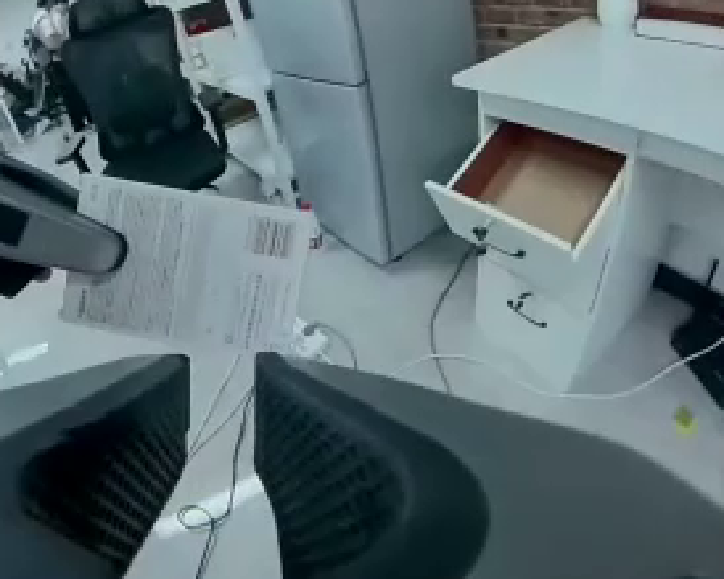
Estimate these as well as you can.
From where the camera stands, is the point at (244, 212) or the point at (434, 257) closer?
The point at (244, 212)
Work out how far the point at (199, 424) is from the camera's viewpoint.
126 centimeters
distance camera the point at (469, 146)
159 centimeters
How far away does the point at (416, 35) sit from the point where this was shot?
114 centimeters
Can you tell how far the point at (548, 54) is from the camera?
87 centimeters
